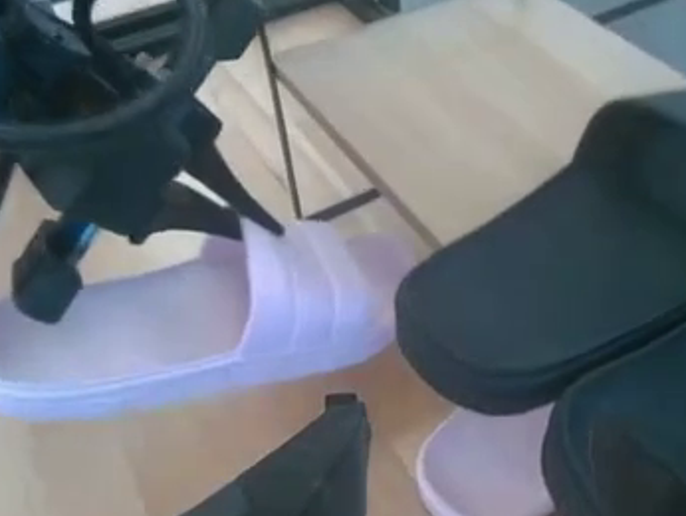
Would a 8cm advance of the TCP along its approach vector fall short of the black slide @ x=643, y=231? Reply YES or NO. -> YES.
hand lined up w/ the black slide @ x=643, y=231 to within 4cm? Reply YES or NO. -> NO.
